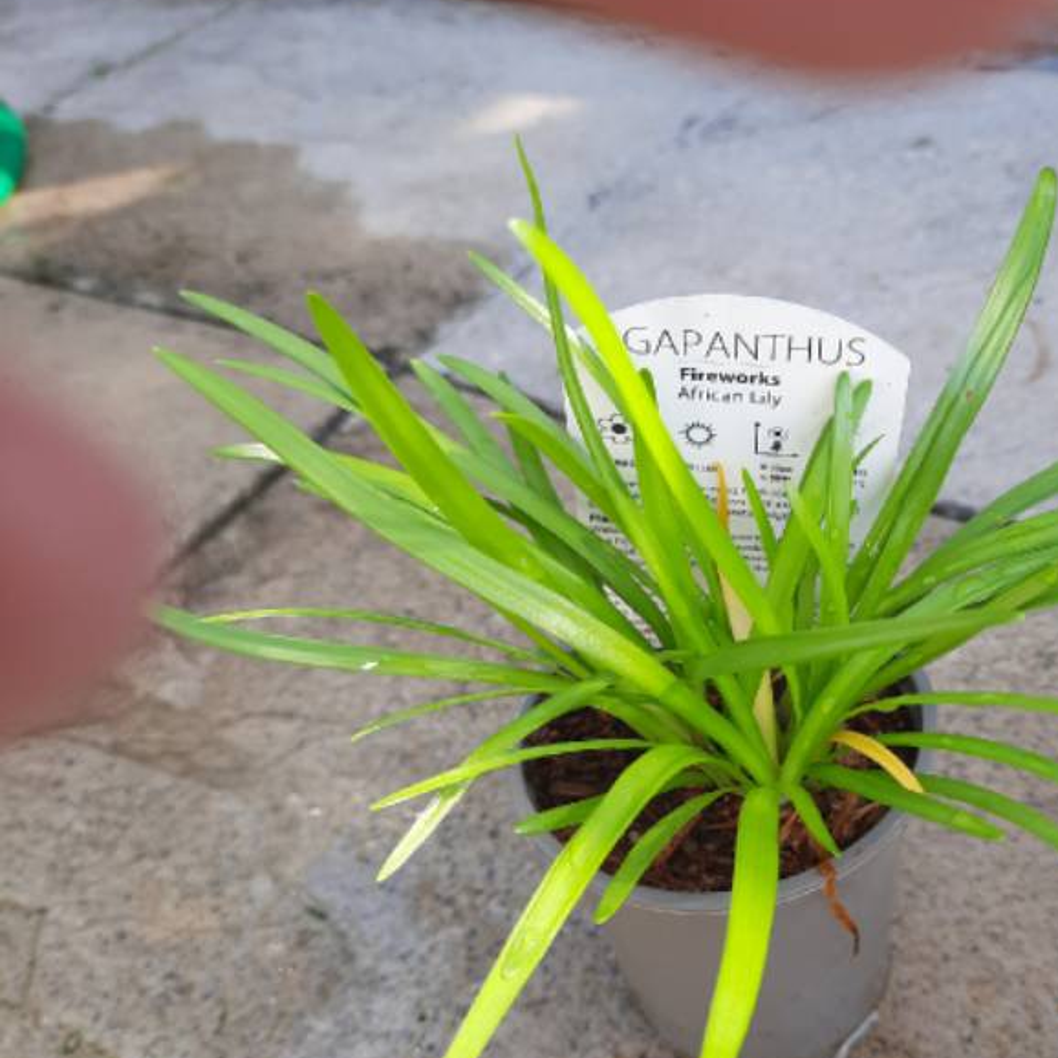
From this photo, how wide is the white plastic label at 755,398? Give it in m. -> ~0.099 m
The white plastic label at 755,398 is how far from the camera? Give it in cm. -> ~63.9 cm
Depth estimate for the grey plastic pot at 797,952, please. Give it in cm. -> ~66.6 cm
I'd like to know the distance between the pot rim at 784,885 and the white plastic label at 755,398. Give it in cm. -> ~15.4 cm
